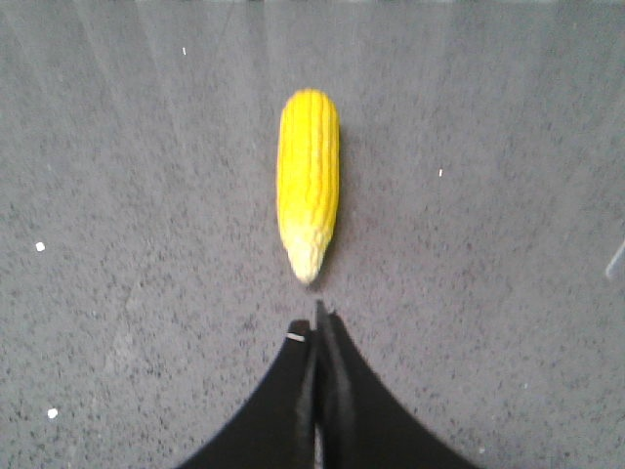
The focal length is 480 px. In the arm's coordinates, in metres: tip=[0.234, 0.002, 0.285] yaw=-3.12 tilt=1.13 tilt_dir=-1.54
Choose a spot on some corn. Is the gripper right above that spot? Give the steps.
Corn: at (307, 175)
Going straight down, the gripper lands: below the picture
Gap right in the picture ≈ -0.010 m
Gap up in the picture ≈ 0.205 m
Picture right, in the arm's axes = (cos(yaw), sin(yaw)) = (cos(-3.12), sin(-3.12)) = (-1.000, -0.022)
Picture up, in the arm's axes = (-sin(yaw), cos(yaw)) = (0.022, -1.000)
Move = gap right × picture right + gap up × picture up = -0.010 × (-1.000, -0.022) + 0.205 × (0.022, -1.000) = (0.015, -0.205) m
New position = tip + move = (0.234, 0.002) + (0.015, -0.205) = (0.249, -0.203) m
Length of the move = √(0.015² + (-0.205)²) = 0.206 m
Lined up (within 0.02 m)? 0.206 ≥ 0.02, so no
